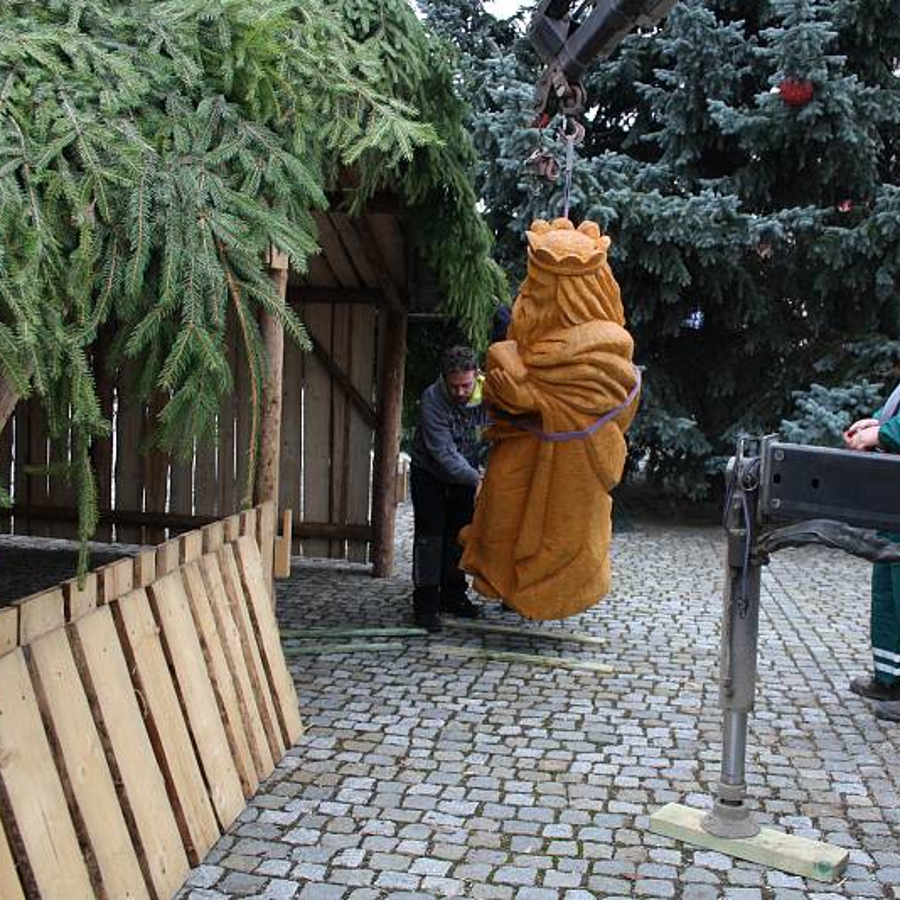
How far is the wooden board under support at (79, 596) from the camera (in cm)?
308.0
